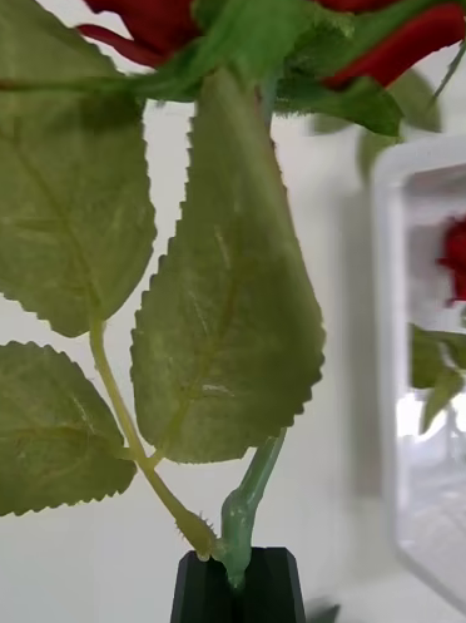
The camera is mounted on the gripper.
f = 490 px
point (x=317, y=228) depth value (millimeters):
376
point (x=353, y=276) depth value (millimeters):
392
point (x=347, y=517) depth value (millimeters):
458
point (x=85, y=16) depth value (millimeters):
307
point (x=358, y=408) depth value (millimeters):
428
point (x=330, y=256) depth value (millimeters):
384
